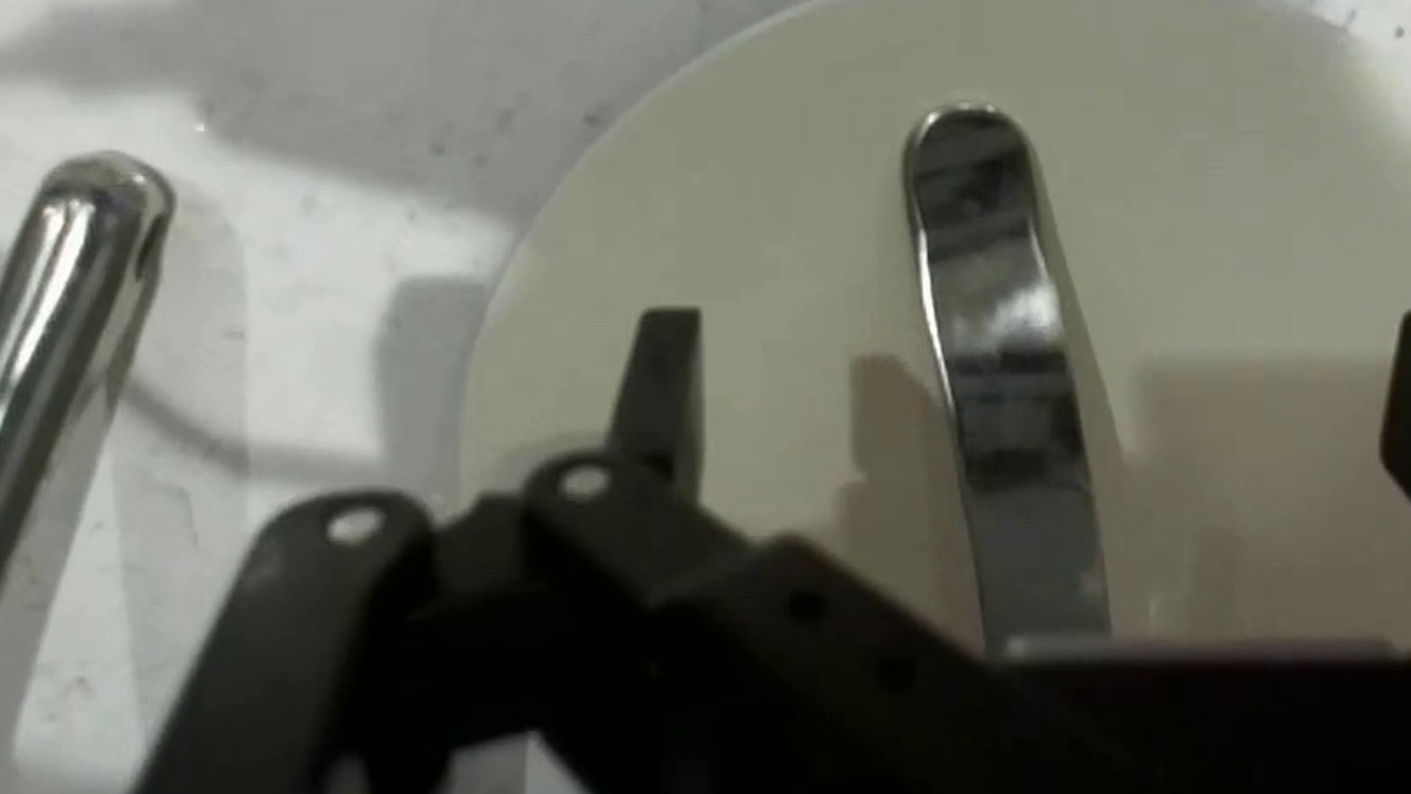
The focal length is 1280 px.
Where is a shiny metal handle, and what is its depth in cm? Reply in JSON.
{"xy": [972, 177], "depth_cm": 20.6}
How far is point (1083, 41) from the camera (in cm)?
20.2
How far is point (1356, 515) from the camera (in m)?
0.241
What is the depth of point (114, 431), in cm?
24.4
